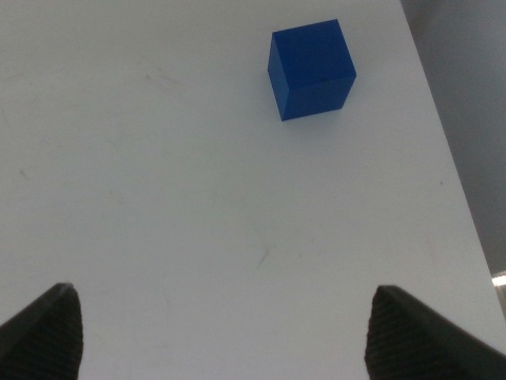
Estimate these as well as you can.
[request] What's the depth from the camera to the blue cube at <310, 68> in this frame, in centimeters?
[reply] 34.6
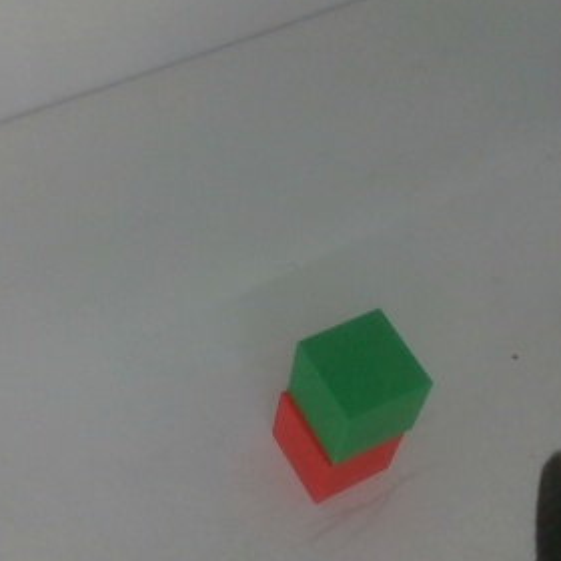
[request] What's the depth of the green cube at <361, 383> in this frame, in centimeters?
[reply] 43.6
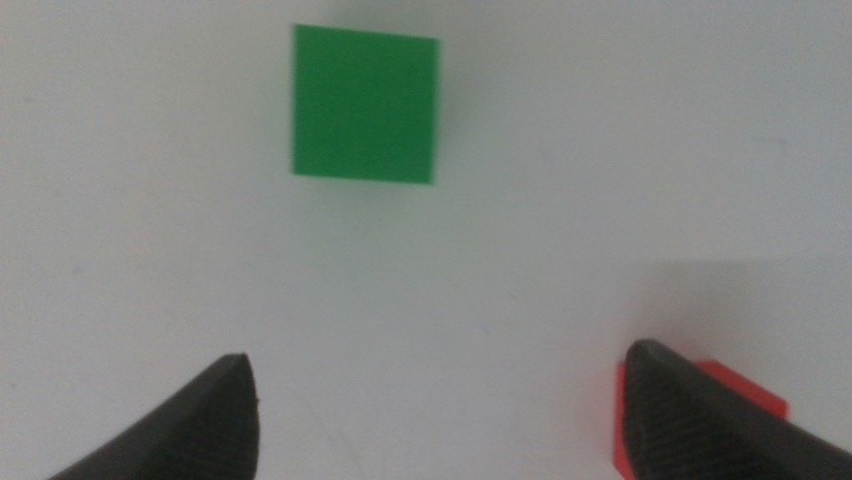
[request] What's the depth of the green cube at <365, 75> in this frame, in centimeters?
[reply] 20.7
